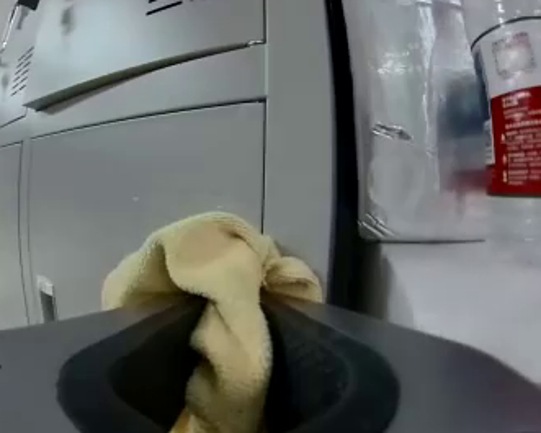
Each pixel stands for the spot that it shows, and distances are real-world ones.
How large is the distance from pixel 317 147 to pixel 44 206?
24.6cm

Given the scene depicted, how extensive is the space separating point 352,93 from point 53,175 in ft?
0.870

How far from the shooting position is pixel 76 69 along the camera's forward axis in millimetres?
141

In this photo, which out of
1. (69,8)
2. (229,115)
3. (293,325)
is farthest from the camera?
(69,8)

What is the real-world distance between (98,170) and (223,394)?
0.521 ft

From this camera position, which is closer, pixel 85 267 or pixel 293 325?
pixel 293 325

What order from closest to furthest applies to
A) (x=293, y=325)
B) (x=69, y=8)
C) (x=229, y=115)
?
(x=293, y=325)
(x=229, y=115)
(x=69, y=8)

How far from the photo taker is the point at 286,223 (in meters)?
0.115

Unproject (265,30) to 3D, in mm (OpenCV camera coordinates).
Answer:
(0, -95, 105)

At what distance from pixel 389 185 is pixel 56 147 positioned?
27.9cm

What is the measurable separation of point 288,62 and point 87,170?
0.161m

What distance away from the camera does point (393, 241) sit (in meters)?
0.174

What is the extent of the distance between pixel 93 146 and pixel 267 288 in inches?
6.16

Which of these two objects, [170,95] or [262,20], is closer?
[262,20]

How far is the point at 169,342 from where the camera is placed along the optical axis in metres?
0.080

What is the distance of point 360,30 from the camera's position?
157mm

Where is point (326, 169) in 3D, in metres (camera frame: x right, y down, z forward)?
(0.025, -0.020, 0.108)

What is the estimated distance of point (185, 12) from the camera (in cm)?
11.4

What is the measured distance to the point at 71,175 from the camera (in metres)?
0.161

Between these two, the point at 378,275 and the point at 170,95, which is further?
the point at 378,275

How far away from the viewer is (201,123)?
121 mm

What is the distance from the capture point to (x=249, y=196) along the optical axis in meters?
0.119

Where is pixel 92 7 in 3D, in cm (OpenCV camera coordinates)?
(-15.1, -17.8, 13.1)
